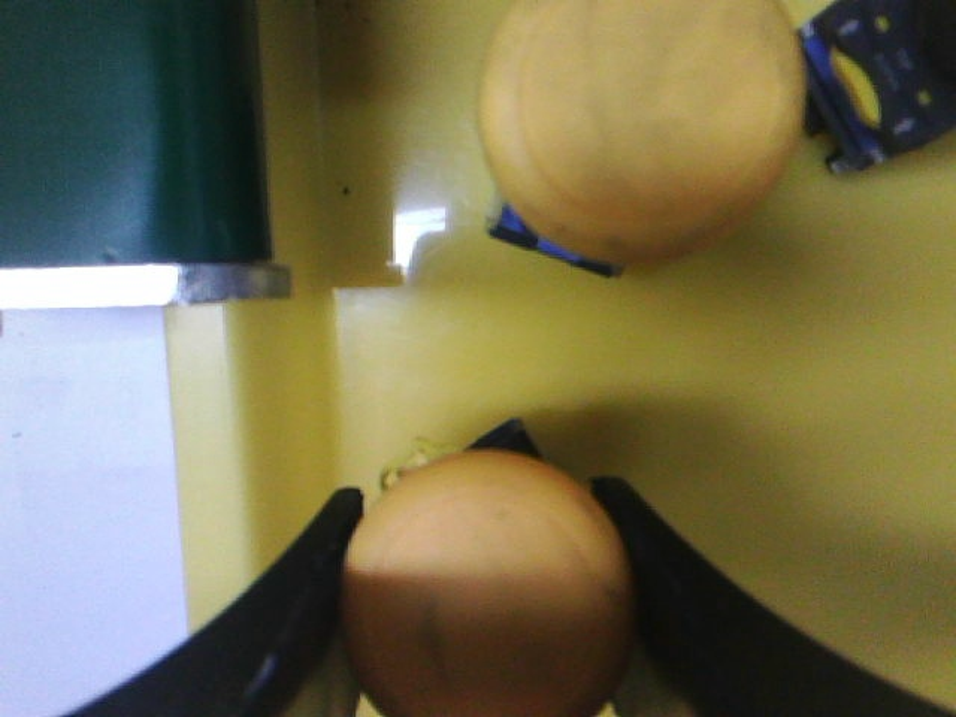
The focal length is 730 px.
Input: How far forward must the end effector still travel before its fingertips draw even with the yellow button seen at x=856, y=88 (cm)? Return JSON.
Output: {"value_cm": 3.4}
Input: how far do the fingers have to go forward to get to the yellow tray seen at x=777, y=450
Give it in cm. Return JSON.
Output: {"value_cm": 4.8}
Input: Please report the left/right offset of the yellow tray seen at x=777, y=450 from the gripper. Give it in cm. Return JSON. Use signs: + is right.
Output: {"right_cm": 6.4}
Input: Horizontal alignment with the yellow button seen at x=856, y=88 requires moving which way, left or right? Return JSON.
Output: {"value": "right"}
